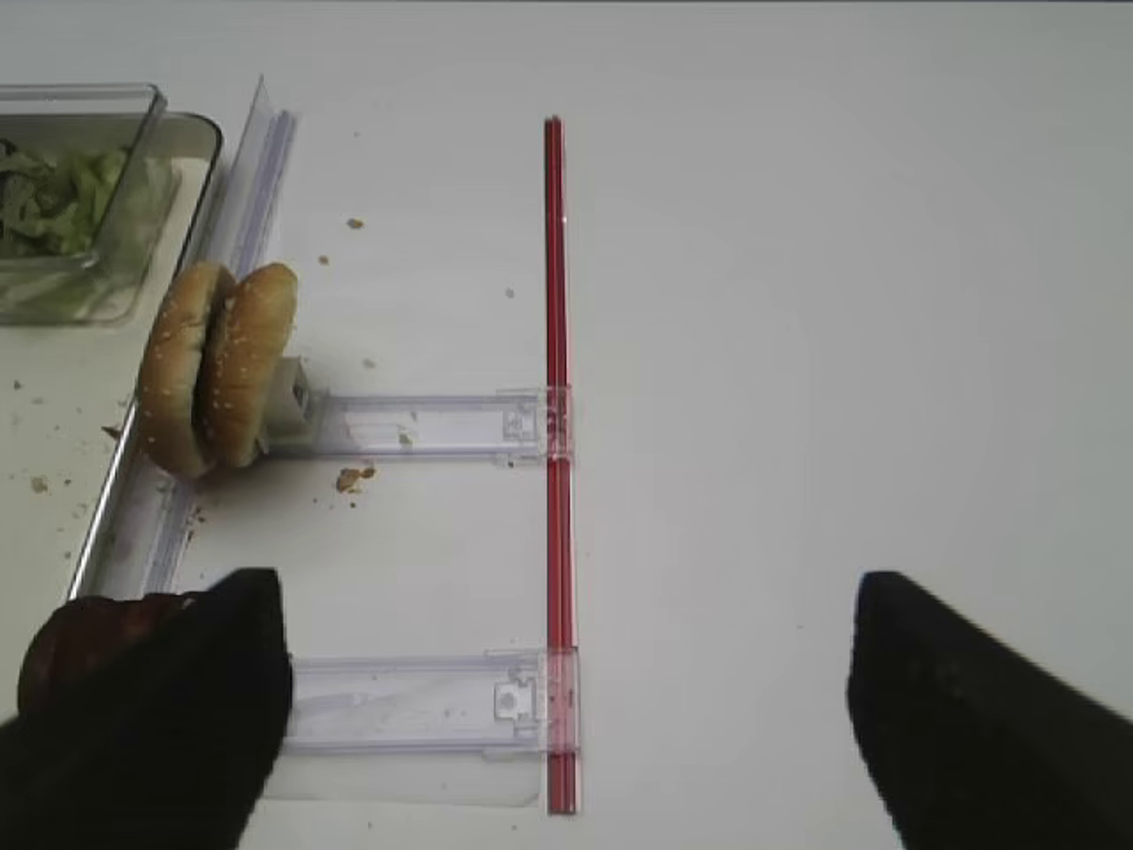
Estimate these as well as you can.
**In the camera's image, would moving the red strip at pixel (560, 594) straight to the right head it toward the sesame bun at pixel (250, 337)? Answer in JSON.**
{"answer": "no"}

**Which side of the sesame bun at pixel (250, 337) is the midpoint between the red strip at pixel (560, 594) and the sesame bun at pixel (250, 337), right or left? Answer in JSON.**
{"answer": "right"}

